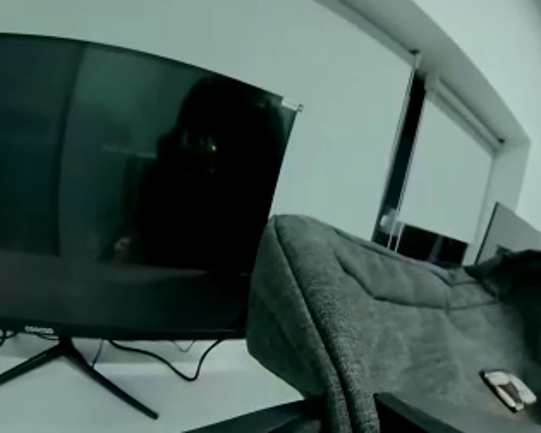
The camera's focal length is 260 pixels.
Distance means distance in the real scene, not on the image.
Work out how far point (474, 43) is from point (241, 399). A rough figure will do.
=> Going straight from point (474, 43) to point (241, 399) covers 1308 mm.
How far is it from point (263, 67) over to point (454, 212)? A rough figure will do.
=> Going straight from point (263, 67) to point (454, 212) covers 1047 mm.
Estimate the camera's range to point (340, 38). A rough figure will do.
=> Point (340, 38) lies at roughly 735 mm from the camera.
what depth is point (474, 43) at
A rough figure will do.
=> The depth of point (474, 43) is 722 mm.
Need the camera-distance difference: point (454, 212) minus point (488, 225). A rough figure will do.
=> The offset in depth of point (454, 212) relative to point (488, 225) is 556 mm.
